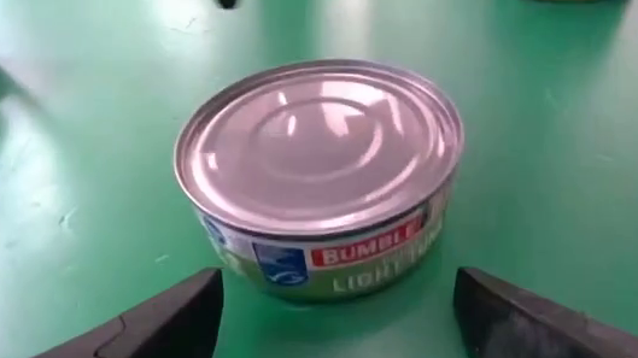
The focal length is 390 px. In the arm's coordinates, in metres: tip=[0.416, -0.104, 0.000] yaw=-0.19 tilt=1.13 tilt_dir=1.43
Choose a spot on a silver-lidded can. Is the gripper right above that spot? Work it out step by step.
Silver-lidded can: at (320, 148)
Going straight down, the gripper lands at: (344, 287)
Offset right in the image: about -0.004 m
Offset up in the image: about 0.026 m
Image right, in the arm's axes = (cos(yaw), sin(yaw)) = (cos(-0.19), sin(-0.19)) = (0.982, -0.189)
Image up, in the arm's axes = (-sin(yaw), cos(yaw)) = (0.189, 0.982)
Move = offset right * image right + offset up * image up = -0.004 * (0.982, -0.189) + 0.026 * (0.189, 0.982) = (0.001, 0.026) m
Goal = tip + move = (0.416, -0.104) + (0.001, 0.026) = (0.417, -0.078) m
Length of the move = sqrt(0.001^2 + 0.026^2) = 0.026 m
Lined up (within 0.02 m)? 0.026 >= 0.02, so no
